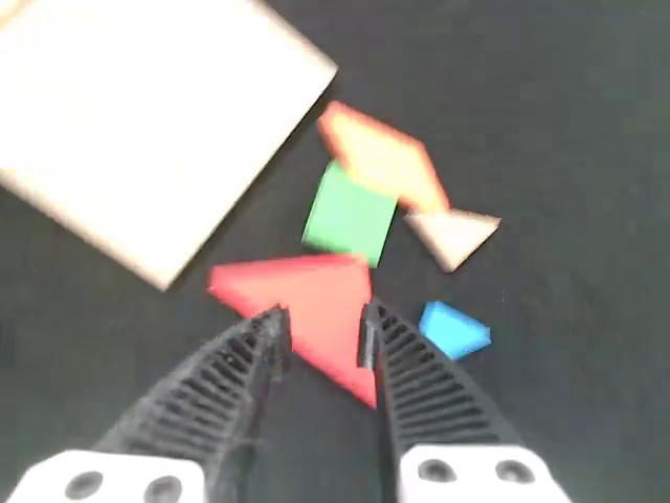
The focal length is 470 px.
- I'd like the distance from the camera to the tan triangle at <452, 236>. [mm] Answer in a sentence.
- The tan triangle at <452, 236> is at a depth of 221 millimetres.
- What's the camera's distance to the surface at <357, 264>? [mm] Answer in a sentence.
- Seen from the camera, the surface at <357, 264> lies at a depth of 199 millimetres.
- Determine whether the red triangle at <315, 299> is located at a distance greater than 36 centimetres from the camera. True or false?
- False
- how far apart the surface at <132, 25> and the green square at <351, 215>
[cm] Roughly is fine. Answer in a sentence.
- Measured point to point, the surface at <132, 25> and the green square at <351, 215> are 12 centimetres apart.
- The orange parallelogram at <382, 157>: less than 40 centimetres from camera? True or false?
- True
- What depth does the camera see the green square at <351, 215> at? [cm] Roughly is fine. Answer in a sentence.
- From where the picture was taken, the green square at <351, 215> is about 20 centimetres away.
